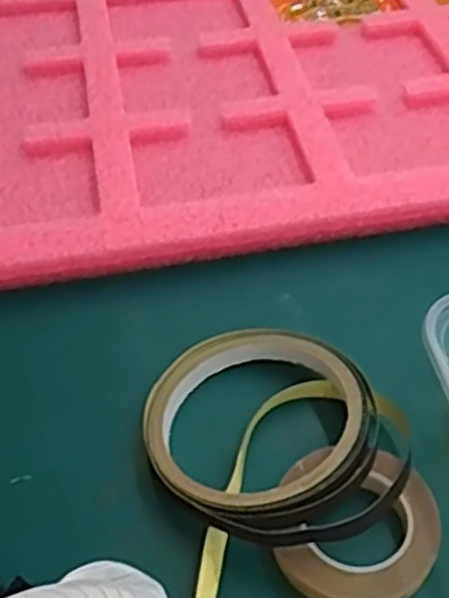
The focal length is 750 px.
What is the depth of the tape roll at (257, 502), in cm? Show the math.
Endpoints: (141, 427), (378, 427)
True size ≈ 9.8 cm
Size in the image = 378 - 141 = 237 px
Distance = focal length × true size / size in the image = 750 × 9.8 / 237 = 31.0 cm
